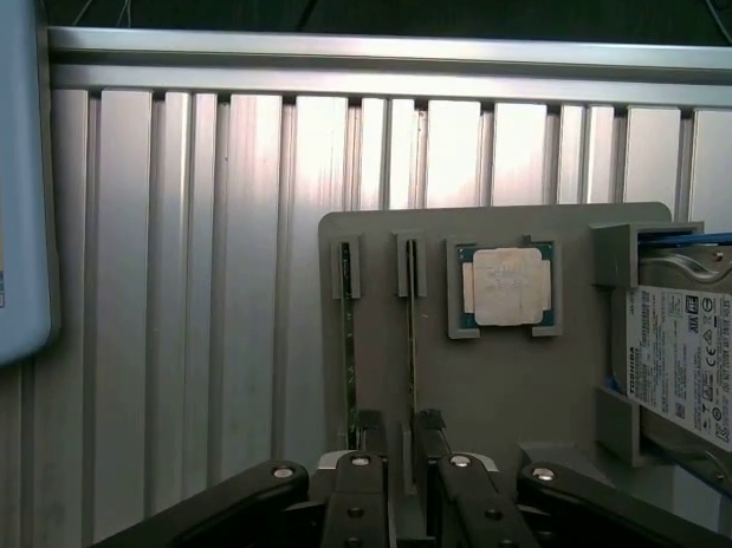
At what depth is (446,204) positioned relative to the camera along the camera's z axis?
28.0 cm

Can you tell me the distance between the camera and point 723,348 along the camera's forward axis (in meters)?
0.182

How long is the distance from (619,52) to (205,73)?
249 mm

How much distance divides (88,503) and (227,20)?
1105mm

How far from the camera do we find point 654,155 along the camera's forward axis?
0.915ft

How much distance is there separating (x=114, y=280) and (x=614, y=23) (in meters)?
1.231

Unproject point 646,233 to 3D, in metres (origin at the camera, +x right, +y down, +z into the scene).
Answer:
(0.143, -0.021, 0.238)

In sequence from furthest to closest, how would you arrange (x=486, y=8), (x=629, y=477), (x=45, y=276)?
1. (x=486, y=8)
2. (x=629, y=477)
3. (x=45, y=276)

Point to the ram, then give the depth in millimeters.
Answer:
(412, 353), 260 millimeters

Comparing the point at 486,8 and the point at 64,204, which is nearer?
the point at 64,204

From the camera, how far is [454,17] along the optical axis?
3.526 ft

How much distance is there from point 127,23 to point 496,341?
122.6cm

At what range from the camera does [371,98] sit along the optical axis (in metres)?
0.281

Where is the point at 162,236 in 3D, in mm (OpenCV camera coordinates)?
(-124, -23, 283)

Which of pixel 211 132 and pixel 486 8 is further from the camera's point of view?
pixel 486 8

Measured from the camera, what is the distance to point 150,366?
28.5cm

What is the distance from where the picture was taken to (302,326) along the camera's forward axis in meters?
0.281

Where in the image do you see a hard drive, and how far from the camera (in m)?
(680, 365), 0.207 m

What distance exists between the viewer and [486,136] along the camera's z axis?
0.281 m
